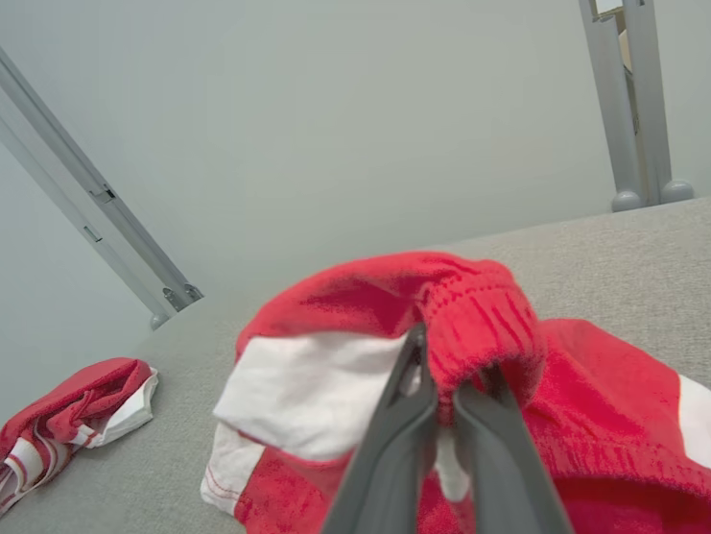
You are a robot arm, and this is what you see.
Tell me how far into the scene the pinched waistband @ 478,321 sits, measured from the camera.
8.3 centimetres
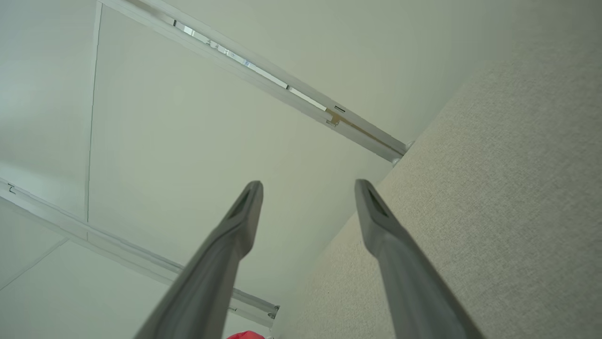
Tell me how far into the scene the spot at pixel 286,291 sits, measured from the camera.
113.7 centimetres
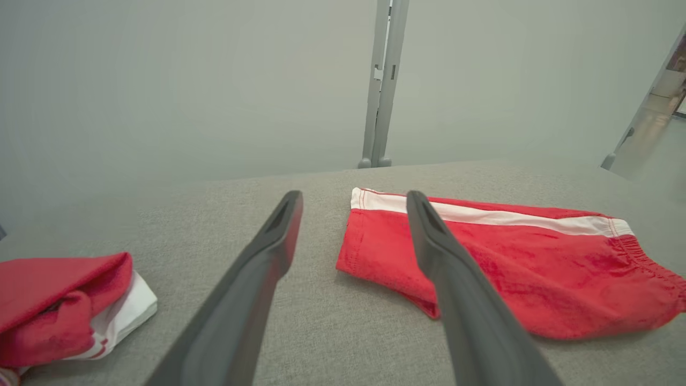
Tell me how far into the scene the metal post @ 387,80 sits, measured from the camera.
68.2 centimetres
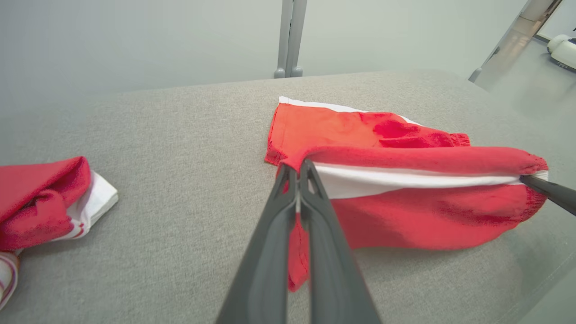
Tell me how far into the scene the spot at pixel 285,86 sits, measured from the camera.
43.3 centimetres
